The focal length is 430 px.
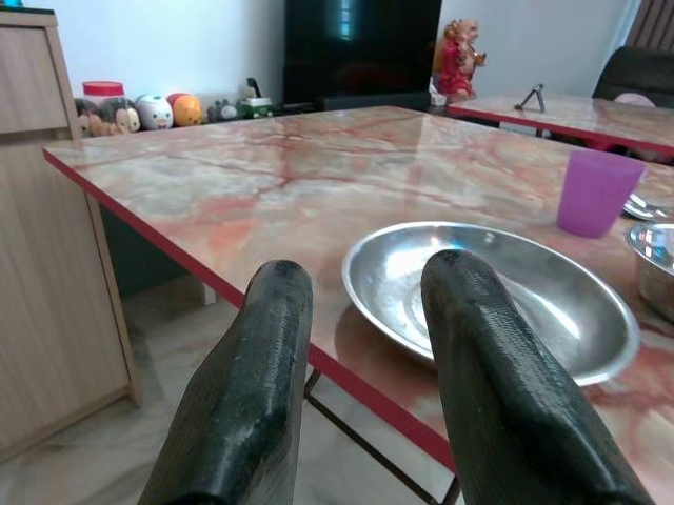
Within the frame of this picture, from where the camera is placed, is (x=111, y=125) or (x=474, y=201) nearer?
(x=474, y=201)

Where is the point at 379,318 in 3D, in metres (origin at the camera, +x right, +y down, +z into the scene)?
(0.027, 0.046, 0.291)

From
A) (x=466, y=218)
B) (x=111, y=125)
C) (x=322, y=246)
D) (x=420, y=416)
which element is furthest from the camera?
(x=111, y=125)

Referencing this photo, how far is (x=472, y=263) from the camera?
9.6cm

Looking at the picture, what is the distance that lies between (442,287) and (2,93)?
0.827 metres

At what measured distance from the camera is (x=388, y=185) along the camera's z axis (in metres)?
0.575

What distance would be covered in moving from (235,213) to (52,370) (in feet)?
2.353

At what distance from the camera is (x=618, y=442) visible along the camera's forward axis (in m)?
0.230

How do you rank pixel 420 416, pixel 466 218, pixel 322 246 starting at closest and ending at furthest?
pixel 420 416, pixel 322 246, pixel 466 218

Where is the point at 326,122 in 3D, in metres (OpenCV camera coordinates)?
(-0.029, -0.276, 0.911)

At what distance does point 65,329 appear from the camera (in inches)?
34.65

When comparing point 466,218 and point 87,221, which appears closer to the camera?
point 466,218

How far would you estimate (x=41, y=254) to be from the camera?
802 mm

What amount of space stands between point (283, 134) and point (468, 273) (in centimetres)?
74.4

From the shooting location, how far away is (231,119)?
1.512 metres

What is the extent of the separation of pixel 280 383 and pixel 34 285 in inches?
37.41

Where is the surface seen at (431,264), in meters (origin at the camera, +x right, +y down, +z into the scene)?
(0.022, 0.003, 0.105)

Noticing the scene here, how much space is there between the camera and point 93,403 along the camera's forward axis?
985 millimetres

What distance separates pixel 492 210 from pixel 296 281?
18.75 inches

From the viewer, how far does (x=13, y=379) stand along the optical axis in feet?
2.761

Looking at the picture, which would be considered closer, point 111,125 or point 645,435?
point 645,435

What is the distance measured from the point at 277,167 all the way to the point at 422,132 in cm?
42.0

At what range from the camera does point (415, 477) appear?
37.45 inches
